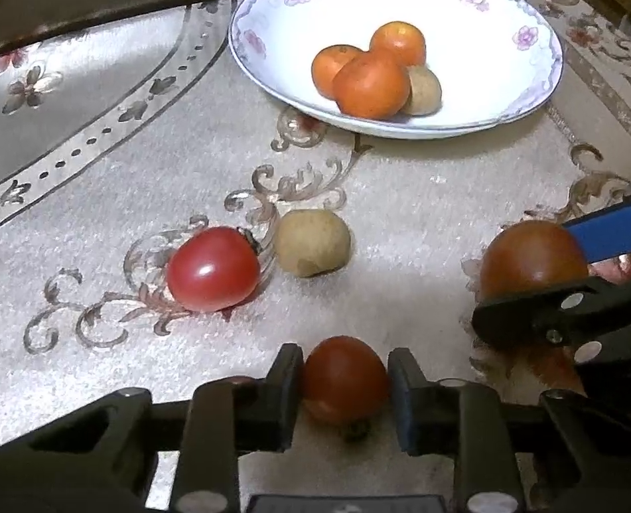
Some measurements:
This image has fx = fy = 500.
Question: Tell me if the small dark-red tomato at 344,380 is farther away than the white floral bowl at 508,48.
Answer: No.

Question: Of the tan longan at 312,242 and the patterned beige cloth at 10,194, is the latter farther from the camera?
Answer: Yes.

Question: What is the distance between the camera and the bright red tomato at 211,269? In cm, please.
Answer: The depth is 16.9 centimeters.

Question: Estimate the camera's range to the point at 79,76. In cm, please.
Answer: Roughly 26.6 centimeters from the viewpoint.

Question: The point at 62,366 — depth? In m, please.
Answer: Looks like 0.169 meters.

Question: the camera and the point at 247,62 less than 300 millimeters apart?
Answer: Yes.

